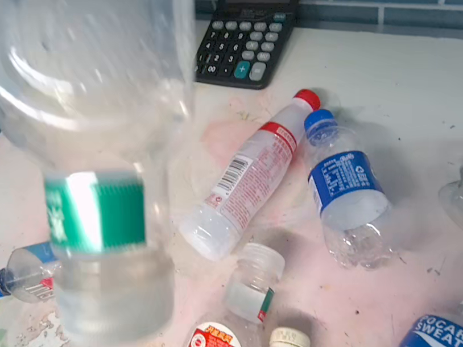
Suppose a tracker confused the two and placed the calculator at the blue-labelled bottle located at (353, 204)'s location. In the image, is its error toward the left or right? right
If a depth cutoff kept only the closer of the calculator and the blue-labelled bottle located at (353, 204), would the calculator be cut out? yes
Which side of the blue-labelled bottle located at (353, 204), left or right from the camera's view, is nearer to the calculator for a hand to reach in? left
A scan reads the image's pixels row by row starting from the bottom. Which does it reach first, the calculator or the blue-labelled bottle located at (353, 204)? the blue-labelled bottle
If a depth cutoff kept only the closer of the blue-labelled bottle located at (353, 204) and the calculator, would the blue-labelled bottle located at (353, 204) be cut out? no
